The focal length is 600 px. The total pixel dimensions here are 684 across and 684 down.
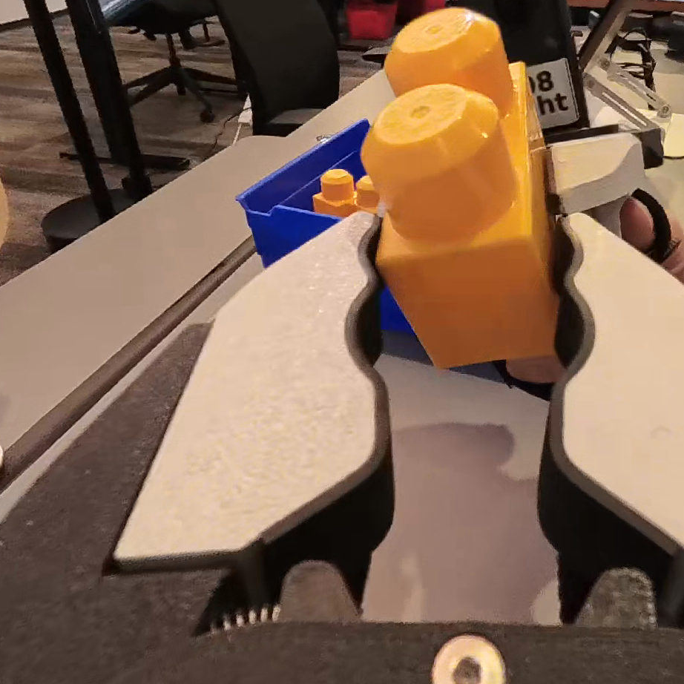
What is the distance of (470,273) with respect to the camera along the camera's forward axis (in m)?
0.112

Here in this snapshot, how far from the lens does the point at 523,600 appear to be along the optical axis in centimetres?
30.8

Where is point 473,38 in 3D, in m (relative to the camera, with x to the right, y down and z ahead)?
(0.028, -0.064, 0.115)

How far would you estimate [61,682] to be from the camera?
63 millimetres

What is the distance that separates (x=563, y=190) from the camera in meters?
0.129

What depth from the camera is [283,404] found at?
8.5 cm

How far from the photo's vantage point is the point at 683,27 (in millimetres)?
1264

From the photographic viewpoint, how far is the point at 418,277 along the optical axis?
116mm

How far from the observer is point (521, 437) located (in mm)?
386

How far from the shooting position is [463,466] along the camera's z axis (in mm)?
376
